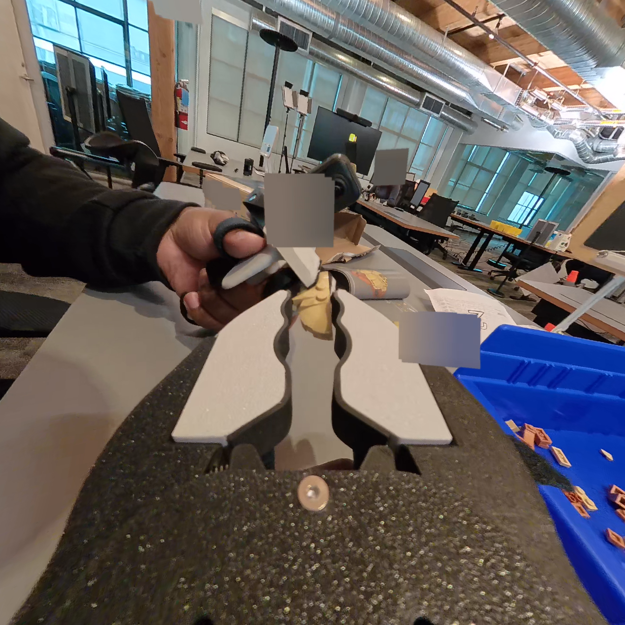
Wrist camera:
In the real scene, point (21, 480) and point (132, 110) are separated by 2.50 meters, point to point.
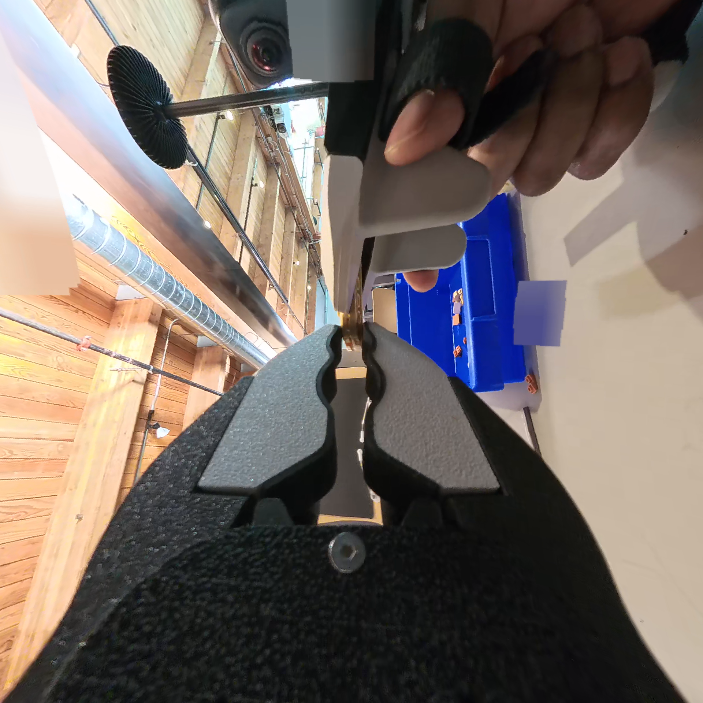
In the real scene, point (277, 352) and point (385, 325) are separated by 3.13 meters, point to point.
